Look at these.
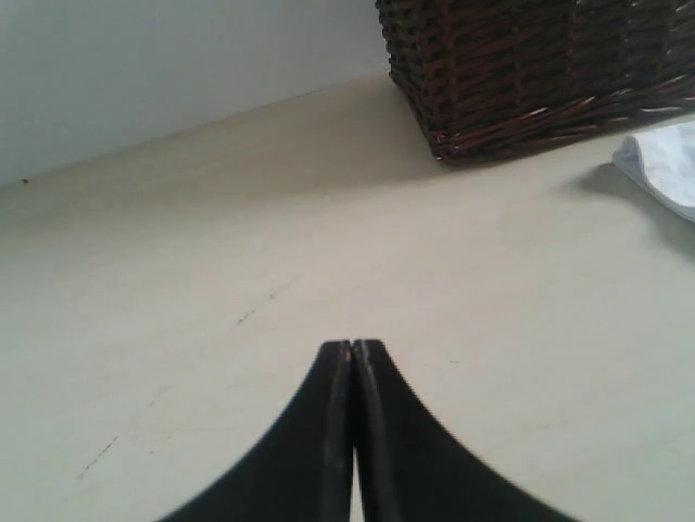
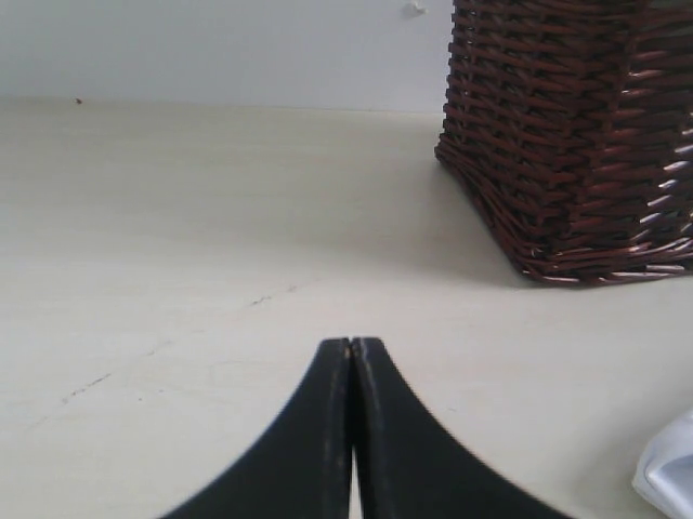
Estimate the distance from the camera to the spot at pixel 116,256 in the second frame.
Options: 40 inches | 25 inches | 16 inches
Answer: 16 inches
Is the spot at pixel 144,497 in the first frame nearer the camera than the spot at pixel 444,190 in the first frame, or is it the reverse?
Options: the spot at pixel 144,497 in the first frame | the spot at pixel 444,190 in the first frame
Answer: the spot at pixel 144,497 in the first frame
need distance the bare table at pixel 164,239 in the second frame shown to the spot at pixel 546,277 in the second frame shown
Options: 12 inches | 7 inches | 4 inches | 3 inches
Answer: 12 inches
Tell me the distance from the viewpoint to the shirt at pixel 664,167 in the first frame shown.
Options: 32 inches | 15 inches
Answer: 15 inches
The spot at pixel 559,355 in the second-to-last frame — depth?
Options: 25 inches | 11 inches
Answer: 11 inches
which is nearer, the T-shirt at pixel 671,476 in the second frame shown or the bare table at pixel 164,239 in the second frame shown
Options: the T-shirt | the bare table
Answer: the T-shirt
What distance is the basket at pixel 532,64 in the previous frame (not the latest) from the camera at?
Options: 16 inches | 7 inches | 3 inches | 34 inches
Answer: 16 inches
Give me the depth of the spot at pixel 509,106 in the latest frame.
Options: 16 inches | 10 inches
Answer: 16 inches
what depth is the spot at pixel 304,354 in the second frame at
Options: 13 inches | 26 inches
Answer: 13 inches
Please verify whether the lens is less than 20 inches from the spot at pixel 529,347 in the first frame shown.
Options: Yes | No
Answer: Yes
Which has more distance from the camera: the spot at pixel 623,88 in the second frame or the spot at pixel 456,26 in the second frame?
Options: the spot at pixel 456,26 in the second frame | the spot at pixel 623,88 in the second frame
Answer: the spot at pixel 456,26 in the second frame
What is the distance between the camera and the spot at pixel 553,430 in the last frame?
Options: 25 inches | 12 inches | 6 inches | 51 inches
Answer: 12 inches
